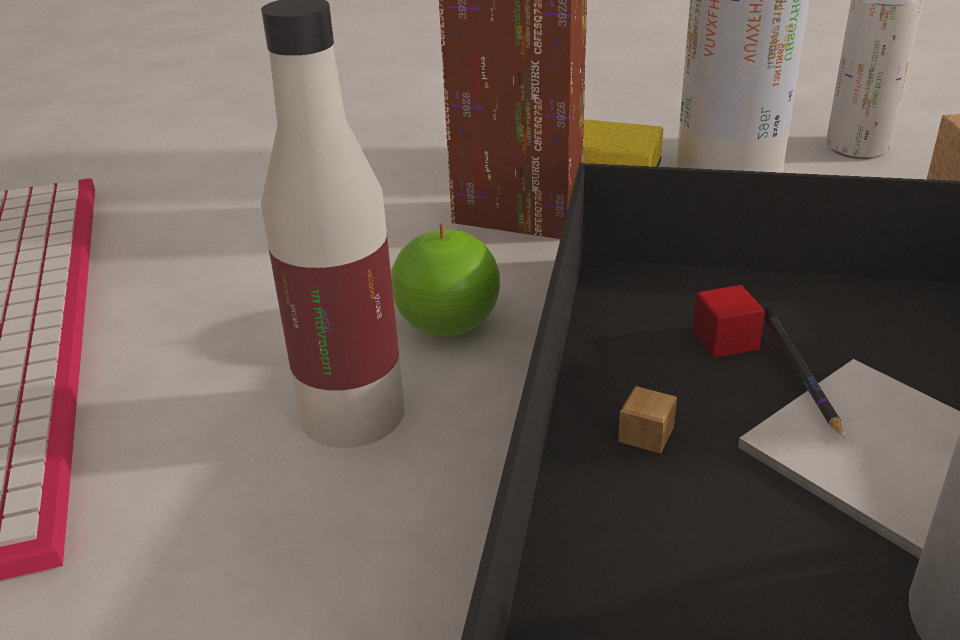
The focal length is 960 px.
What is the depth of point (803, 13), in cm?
71.3
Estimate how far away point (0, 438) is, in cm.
51.7
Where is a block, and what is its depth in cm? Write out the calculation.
Pixel: (728, 321)
Edges: (692, 327), (764, 314)
Size in pixels = √((764 − 692)² + (327 − 314)²) = 73 px
Physical size ≈ 4.5 cm
Depth = focal length × physical size ÷ size in pixels = 960 × 4.5 ÷ 73 = 59.2 cm
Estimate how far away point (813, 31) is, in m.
1.10
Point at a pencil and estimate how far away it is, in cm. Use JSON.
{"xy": [804, 372], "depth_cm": 54.5}
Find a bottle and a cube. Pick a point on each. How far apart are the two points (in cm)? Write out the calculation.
Bottle: at (327, 241), depth ≈ 45.5 cm
Cube: at (647, 419), depth ≈ 49.9 cm
Difference in the image plane ≈ 18.3 cm
Depth difference = 49.9 − 45.5 = 4.4 cm
Distance = √(difference in the image plane² + depth difference²) = √(18.3² + 4.4²) = 18.8 cm
